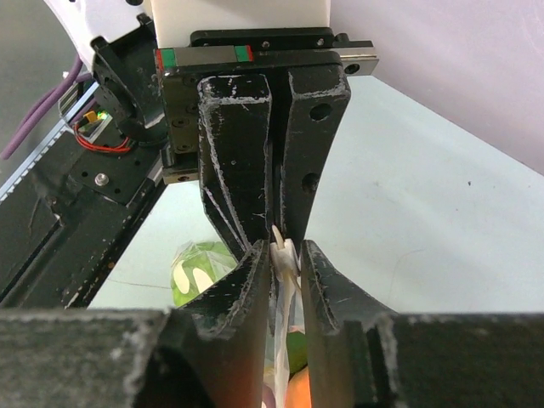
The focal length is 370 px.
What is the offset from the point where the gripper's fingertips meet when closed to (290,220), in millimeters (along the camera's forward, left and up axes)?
(4, -2, 11)

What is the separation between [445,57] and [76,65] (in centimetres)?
50.8

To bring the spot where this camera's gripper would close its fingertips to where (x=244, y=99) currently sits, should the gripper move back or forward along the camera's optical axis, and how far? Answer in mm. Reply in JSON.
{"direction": "back", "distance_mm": 38}

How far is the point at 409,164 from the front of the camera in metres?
0.529

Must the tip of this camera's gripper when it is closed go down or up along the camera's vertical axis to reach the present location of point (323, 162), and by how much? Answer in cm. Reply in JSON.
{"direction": "up", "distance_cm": 3.4}

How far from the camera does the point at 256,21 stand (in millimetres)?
119

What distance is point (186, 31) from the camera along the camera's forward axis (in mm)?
116

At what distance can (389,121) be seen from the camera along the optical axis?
1.794ft

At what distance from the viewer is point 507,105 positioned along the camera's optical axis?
1.836 feet

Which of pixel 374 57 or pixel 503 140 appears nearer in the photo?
pixel 374 57

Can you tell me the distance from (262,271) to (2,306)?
37.2 cm

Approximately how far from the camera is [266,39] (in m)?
0.121

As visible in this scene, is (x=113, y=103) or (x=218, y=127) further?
(x=113, y=103)

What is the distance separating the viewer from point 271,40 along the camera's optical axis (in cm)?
12.2

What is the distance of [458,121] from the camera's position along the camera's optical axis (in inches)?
24.52

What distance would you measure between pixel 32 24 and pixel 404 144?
1.712 feet

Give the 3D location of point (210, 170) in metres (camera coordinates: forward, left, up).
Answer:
(0.162, 0.027, 0.015)

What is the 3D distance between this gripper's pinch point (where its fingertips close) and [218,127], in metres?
0.058

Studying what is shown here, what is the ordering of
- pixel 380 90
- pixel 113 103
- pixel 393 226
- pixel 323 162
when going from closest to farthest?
pixel 323 162 < pixel 113 103 < pixel 393 226 < pixel 380 90

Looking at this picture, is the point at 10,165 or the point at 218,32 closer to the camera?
the point at 218,32

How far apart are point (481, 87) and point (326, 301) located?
60.2 centimetres

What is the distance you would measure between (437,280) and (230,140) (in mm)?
443

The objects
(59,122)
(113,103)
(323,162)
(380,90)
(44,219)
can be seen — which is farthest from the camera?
(380,90)

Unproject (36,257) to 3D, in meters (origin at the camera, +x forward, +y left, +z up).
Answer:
(0.383, 0.242, -0.056)

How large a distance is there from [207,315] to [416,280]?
45.2 centimetres

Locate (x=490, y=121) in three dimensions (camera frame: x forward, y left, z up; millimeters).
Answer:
(595, -366, 138)

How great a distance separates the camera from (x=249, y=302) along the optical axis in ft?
0.281
